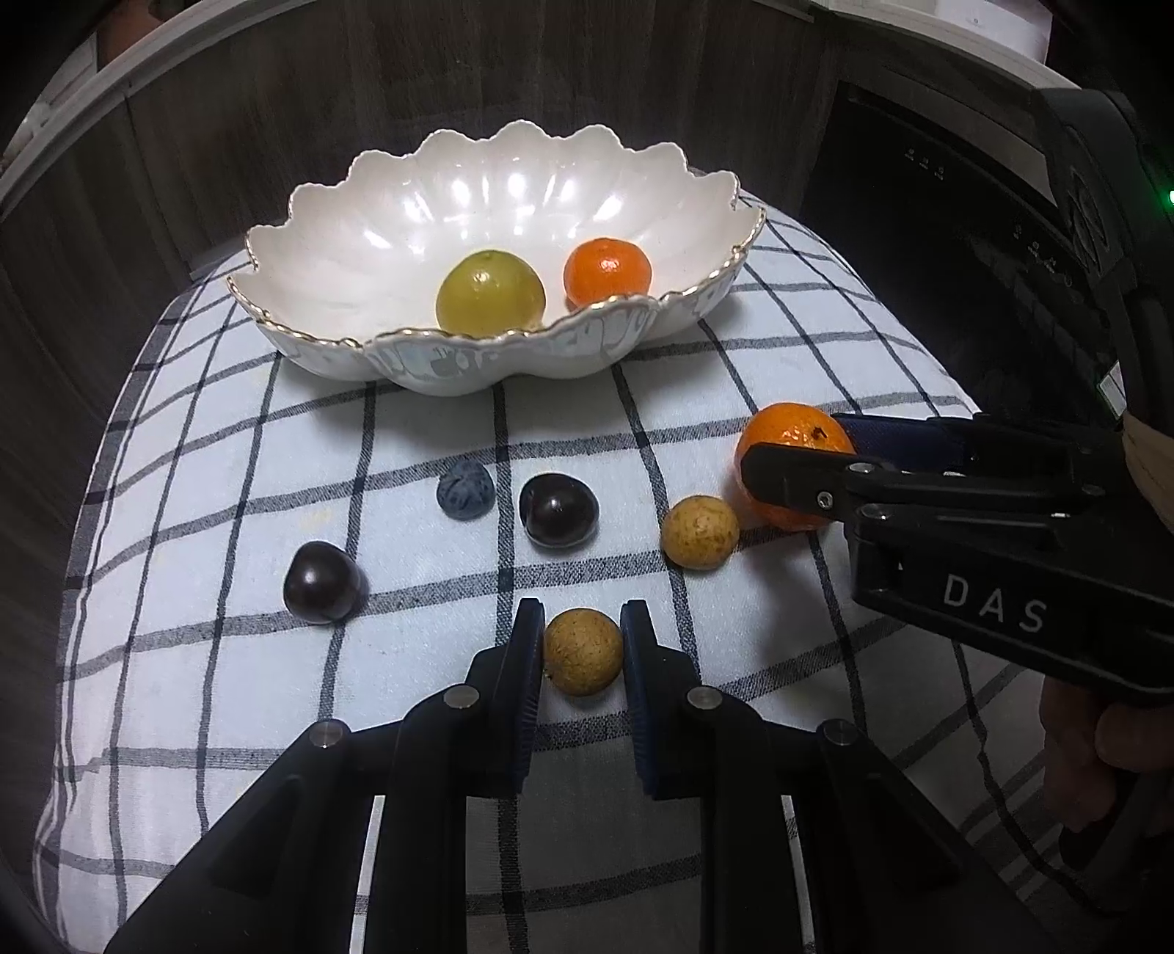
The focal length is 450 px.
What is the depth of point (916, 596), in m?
0.062
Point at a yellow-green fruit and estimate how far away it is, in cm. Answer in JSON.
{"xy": [490, 290], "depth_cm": 16.9}
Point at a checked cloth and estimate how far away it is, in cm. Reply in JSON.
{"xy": [221, 456], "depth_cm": 17.2}
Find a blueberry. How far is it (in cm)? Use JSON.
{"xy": [464, 490], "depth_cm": 15.9}
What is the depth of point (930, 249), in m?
0.391
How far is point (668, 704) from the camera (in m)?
0.076
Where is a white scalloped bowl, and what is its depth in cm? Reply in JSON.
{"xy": [382, 213], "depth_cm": 25.0}
